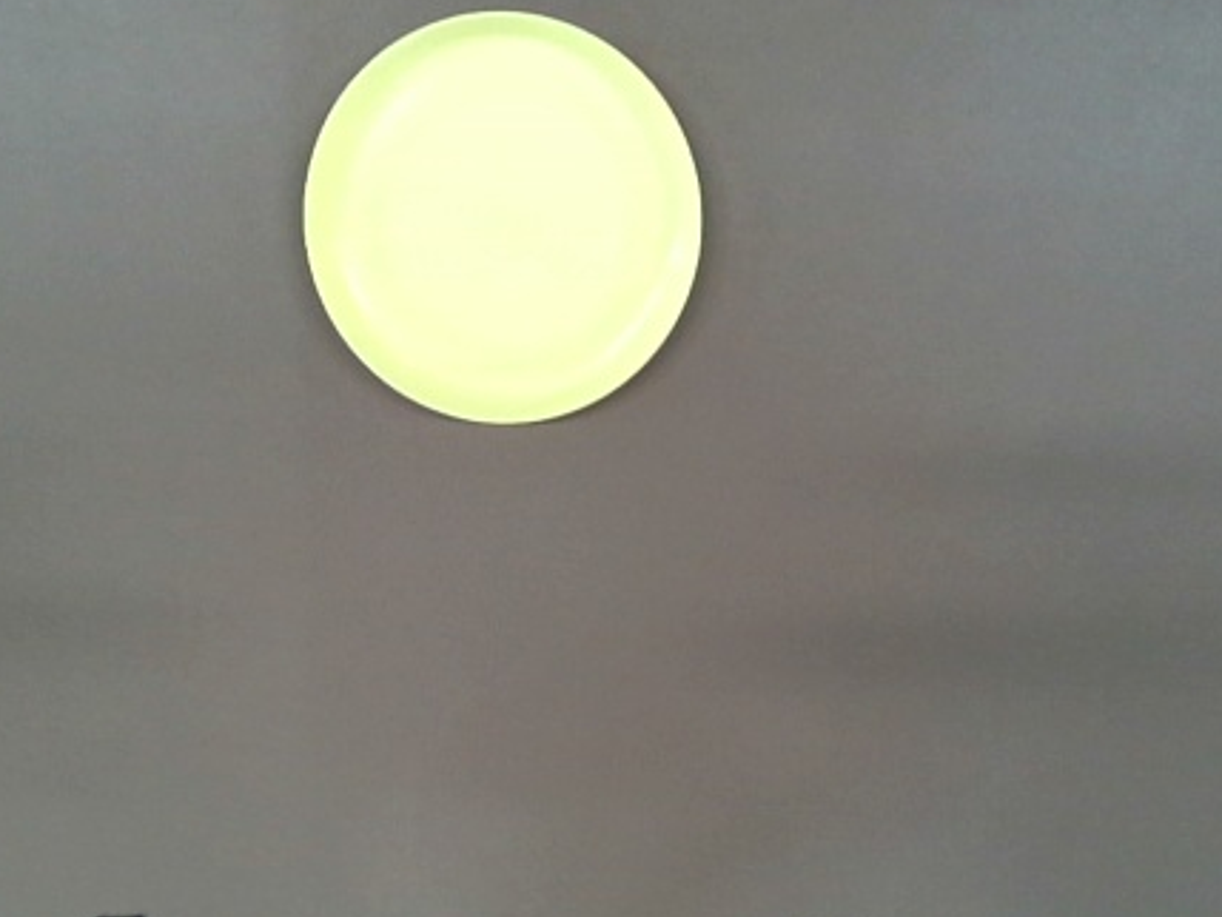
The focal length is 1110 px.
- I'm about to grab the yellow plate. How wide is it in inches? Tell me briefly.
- roughly 7.3 inches
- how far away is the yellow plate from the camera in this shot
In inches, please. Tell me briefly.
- Close to 20.6 inches.
